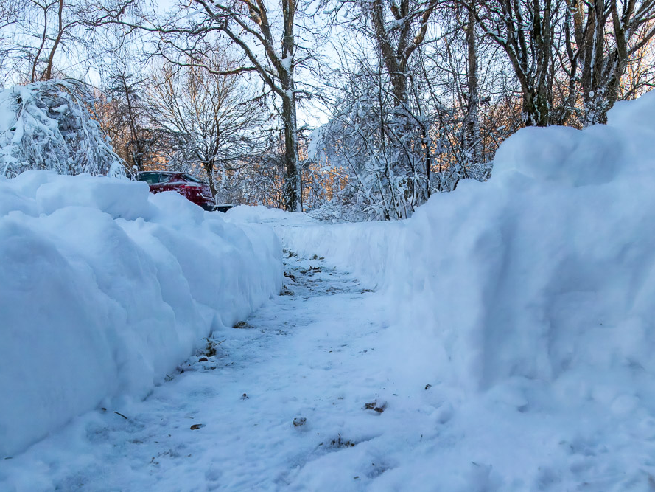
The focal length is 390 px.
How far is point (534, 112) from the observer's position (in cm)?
387

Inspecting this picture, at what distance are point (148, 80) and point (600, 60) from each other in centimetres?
1543

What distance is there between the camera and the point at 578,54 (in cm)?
444

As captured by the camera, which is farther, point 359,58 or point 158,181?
point 158,181

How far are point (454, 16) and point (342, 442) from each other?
5237 mm

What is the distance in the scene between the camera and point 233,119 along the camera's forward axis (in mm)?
17677

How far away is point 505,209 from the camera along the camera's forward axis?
1.52 metres

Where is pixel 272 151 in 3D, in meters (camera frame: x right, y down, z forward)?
(-2.32, -3.93, 16.05)

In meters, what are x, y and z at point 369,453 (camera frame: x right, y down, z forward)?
(0.13, 0.63, 1.18)

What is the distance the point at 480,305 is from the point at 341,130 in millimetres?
4321

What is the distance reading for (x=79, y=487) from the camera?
1021mm

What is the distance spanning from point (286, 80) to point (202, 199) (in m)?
5.42

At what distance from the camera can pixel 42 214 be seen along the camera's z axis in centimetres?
197

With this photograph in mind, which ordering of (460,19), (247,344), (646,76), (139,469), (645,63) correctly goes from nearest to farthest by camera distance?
1. (139,469)
2. (247,344)
3. (460,19)
4. (646,76)
5. (645,63)

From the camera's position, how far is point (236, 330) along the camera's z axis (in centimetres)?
245

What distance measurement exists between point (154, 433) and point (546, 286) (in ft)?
4.81

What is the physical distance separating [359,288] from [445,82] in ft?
7.56

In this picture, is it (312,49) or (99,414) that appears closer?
(99,414)

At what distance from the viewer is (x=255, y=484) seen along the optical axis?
3.53 feet

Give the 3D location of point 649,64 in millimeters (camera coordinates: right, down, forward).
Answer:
(5416, -3057, 6689)

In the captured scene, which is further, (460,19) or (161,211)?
(460,19)

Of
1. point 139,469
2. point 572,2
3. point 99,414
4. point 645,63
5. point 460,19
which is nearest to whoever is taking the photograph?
point 139,469

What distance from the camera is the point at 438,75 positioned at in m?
4.20
